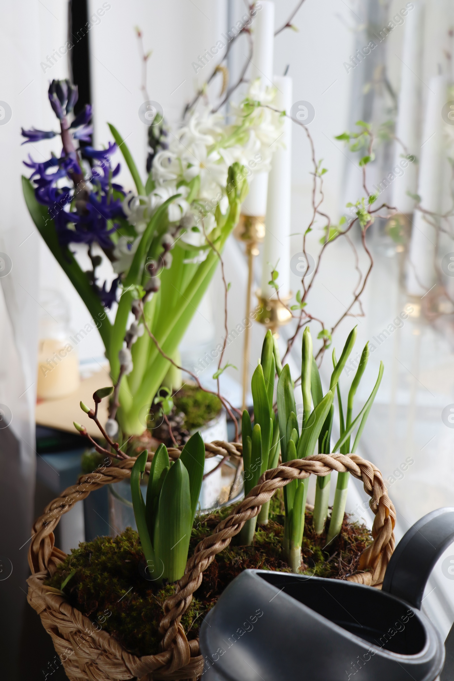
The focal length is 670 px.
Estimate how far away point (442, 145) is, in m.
0.561
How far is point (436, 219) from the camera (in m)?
0.572
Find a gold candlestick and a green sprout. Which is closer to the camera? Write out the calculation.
Gold candlestick: at (251, 242), depth: about 74.2 cm
Green sprout: at (167, 507), depth: about 39.6 cm
Depths: 39.6 < 74.2
Closer: green sprout
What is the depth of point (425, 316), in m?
0.604
